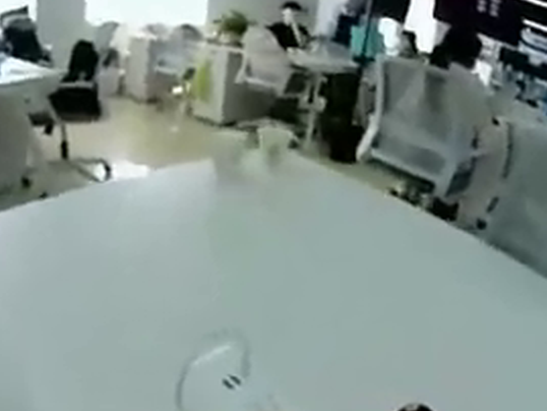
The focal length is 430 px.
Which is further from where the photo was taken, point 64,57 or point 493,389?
point 64,57

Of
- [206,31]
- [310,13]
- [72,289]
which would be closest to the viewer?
[72,289]

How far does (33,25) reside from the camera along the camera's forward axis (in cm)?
359.6

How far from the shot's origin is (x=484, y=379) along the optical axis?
1.436 feet

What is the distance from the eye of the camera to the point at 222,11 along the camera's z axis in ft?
17.558

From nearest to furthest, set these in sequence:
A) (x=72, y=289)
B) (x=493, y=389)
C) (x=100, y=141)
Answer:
(x=493, y=389) → (x=72, y=289) → (x=100, y=141)

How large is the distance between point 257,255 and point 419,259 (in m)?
0.273

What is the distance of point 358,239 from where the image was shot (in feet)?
2.305

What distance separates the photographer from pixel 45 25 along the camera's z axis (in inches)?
153.78

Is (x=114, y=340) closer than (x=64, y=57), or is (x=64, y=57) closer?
(x=114, y=340)

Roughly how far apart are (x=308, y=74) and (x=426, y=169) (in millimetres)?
2104

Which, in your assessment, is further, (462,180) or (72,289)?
(462,180)

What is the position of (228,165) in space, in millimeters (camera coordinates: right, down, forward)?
(-87, -79, 845)

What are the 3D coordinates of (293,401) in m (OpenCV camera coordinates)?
(0.022, 0.185, 0.378)

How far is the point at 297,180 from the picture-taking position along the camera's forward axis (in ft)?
2.959

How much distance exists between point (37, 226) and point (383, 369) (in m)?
0.528

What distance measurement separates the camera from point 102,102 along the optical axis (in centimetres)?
219.5

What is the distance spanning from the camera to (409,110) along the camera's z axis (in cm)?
191.1

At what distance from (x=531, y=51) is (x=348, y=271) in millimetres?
6679

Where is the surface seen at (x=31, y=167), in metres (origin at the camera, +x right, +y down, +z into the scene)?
(-1.439, -0.265, 2.298)

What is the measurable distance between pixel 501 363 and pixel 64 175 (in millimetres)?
2498

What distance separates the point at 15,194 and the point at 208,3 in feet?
13.038

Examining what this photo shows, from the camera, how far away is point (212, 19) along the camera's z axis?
17.353ft
